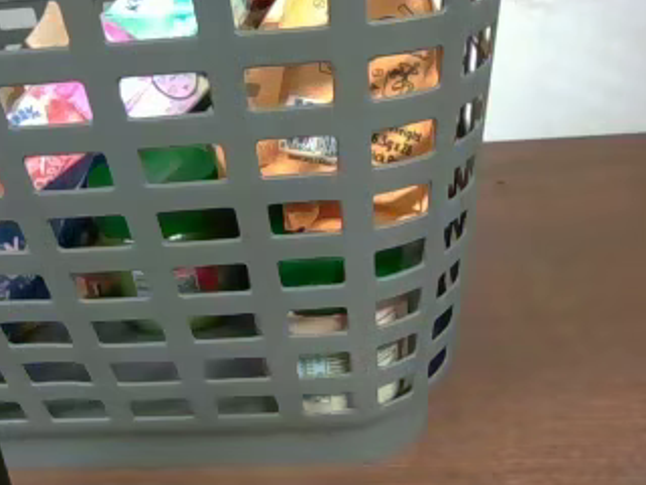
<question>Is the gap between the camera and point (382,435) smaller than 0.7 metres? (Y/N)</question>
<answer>Y.</answer>
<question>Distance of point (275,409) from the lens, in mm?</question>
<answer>Roughly 287 millimetres.</answer>
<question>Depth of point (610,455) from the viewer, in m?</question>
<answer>Close to 0.294 metres.</answer>
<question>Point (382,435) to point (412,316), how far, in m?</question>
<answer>Roughly 0.076 metres in a straight line.</answer>
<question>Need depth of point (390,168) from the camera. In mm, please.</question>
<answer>Roughly 205 millimetres.</answer>
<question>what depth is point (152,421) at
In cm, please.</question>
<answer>Roughly 28.8 centimetres from the viewpoint.</answer>
